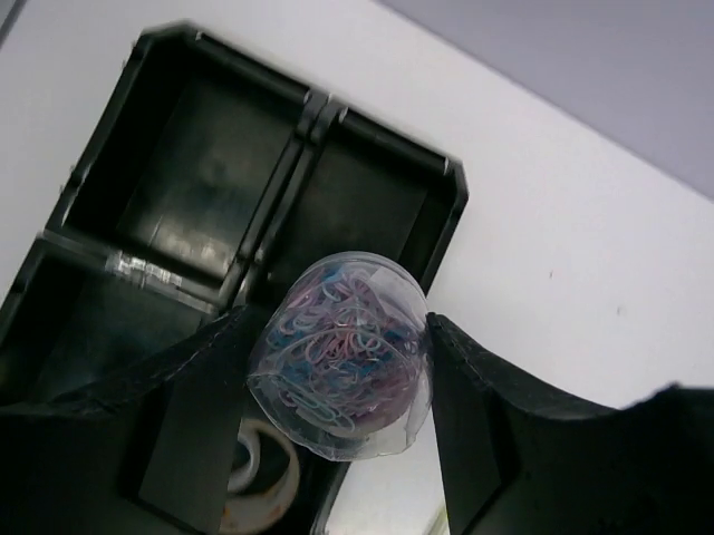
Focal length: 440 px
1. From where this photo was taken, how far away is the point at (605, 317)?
about 41.9 centimeters
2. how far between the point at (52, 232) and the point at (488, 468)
about 28.3 centimeters
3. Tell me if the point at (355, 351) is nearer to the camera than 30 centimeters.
yes
